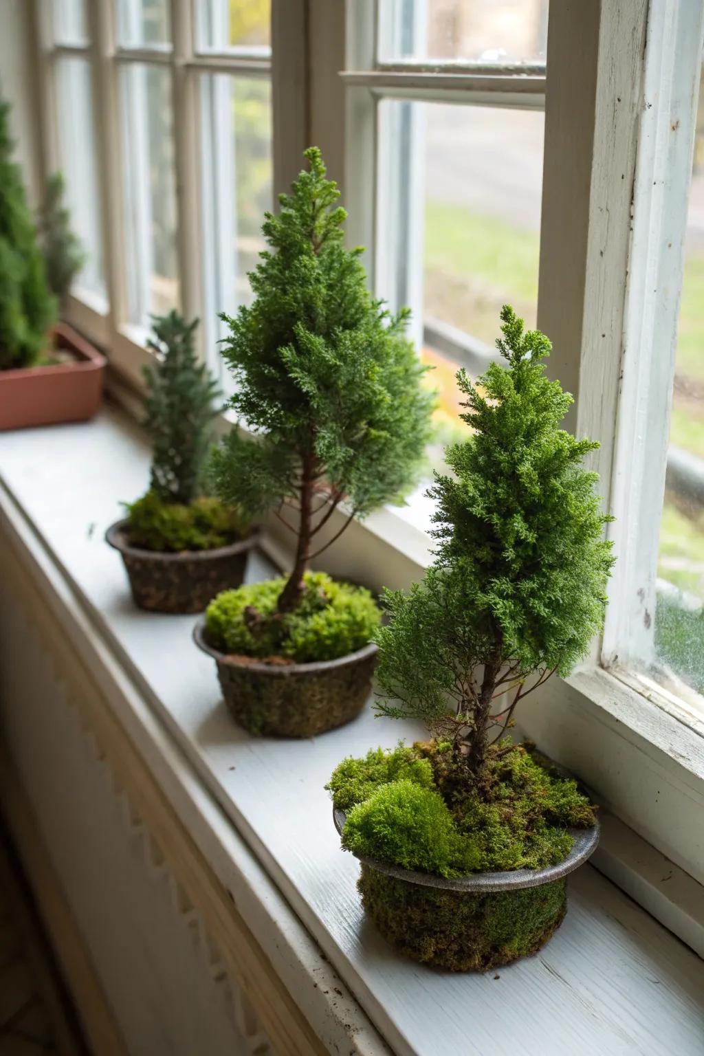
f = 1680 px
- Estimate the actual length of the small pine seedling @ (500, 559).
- 9.4 inches.
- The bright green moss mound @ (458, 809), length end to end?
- 5.8 inches.
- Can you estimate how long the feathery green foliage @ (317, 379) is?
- 11.2 inches.
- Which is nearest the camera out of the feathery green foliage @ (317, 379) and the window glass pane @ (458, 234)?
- The feathery green foliage.
